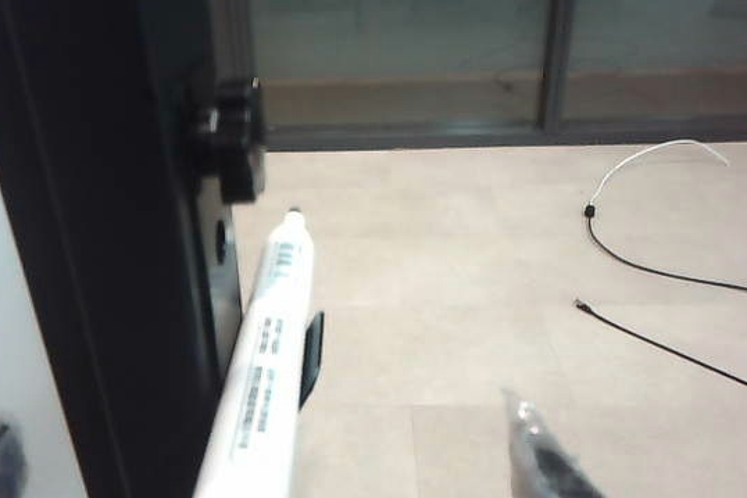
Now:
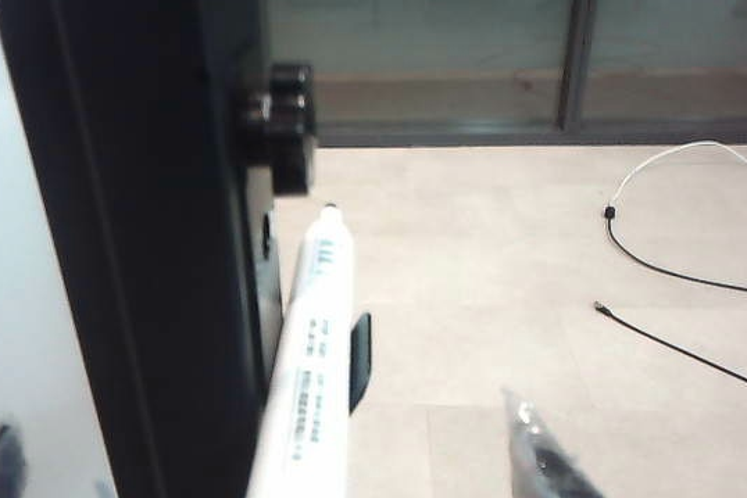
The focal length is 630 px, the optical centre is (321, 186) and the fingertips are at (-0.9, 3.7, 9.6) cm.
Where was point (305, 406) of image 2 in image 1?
[254, 399]
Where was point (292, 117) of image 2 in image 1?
[237, 129]
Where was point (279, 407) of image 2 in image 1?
[232, 399]
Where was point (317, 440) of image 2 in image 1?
[263, 430]
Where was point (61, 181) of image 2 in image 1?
[23, 192]
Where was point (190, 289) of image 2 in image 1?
[146, 291]
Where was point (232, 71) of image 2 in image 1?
[178, 90]
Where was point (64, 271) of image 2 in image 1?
[29, 279]
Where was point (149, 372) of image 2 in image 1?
[110, 370]
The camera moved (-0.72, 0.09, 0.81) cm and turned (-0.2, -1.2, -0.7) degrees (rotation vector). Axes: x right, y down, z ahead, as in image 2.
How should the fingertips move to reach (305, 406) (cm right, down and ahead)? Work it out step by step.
Same point in image 1: (254, 399)
Lens distortion: small
Without the rotation = (254, 399) rotated by (0.2, 1.2, 0.7) degrees = (265, 395)
Shift in x = 265 - 305 = -40 px
Pixels from centre = 265 - 321 = -56 px
Depth = (focal length · move right - pixels from centre · move ahead) / shift = (630 · (-0.72) - (-56) · 0.81) / (-40) = (-453.6 - (-45.36)) / (-40) = -408.24 / (-40) = 10.2 cm
Right of the camera = (x - centre x) · depth / focal length = (305 - 321) · 10.2 / 630 = -0.3 cm
Down from the camera = (y - centre y) · depth / focal length = (406 - 186) · 10.2 / 630 = 3.6 cm
From the fingertips = (right, down, depth) - fingertips = (-0.3, 3.6, 10.2) - (-0.9, 3.7, 9.6) = (0.6, -0.1, 0.6) cm
Would closing now pinch that exact spot? maybe
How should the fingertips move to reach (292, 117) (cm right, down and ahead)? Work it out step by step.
Same point in image 1: (237, 129)
Lens distortion: small
Without the rotation = (237, 129) rotated by (0.2, 1.2, 0.7) degrees = (251, 126)
Shift in x = 251 - 292 = -41 px
Pixels from centre = 251 - 321 = -70 px
Depth = (focal length · move right - pixels from centre · move ahead) / shift = (630 · (-0.72) - (-70) · 0.81) / (-41) = (-453.6 - (-56.7)) / (-41) = -396.9 / (-41) = 9.7 cm
Right of the camera = (x - centre x) · depth / focal length = (292 - 321) · 9.7 / 630 = -0.4 cm
Down from the camera = (y - centre y) · depth / focal length = (117 - 186) · 9.7 / 630 = -1.1 cm
From the fingertips = (right, down, depth) - fingertips = (-0.4, -1.1, 9.7) - (-0.9, 3.7, 9.6) = (0.5, -4.8, 0.1) cm
Would closing now pinch that exact spot? no
